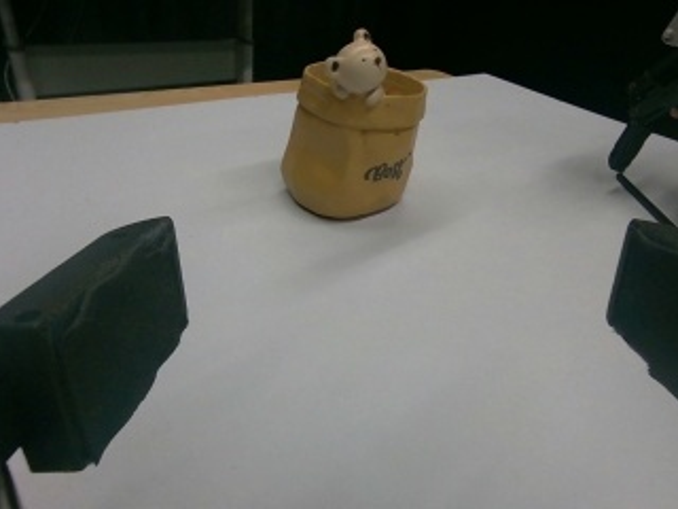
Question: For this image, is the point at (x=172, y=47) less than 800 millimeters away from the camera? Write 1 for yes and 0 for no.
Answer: 0

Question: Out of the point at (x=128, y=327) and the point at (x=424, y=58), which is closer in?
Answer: That would be the point at (x=128, y=327).

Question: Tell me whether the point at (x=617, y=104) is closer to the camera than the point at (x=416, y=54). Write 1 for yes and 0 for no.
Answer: 1

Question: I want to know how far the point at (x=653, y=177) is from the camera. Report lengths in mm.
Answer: Estimated at 421 millimeters.

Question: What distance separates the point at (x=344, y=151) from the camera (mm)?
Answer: Maybe 261 millimeters.

